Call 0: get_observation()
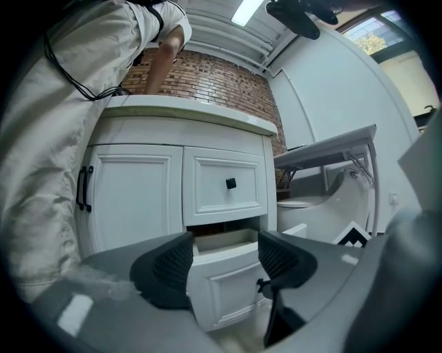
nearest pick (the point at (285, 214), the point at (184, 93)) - the point at (285, 214)
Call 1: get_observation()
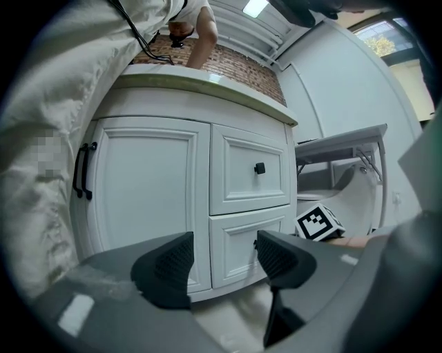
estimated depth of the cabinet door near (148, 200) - 0.179 m
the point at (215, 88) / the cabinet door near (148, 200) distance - 0.304 m
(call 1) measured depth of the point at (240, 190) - 0.258 m
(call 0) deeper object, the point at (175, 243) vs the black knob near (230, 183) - the black knob near (230, 183)
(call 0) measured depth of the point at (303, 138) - 0.921 m
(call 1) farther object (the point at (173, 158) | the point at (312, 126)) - the point at (312, 126)
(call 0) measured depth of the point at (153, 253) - 0.046 m
